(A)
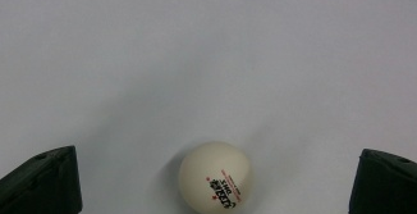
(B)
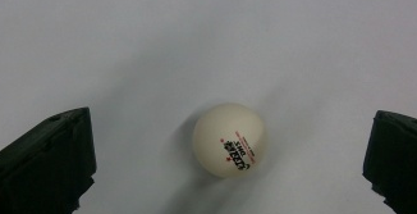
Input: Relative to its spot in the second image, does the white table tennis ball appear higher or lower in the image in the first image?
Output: Lower
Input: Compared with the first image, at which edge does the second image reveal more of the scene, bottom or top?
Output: Bottom
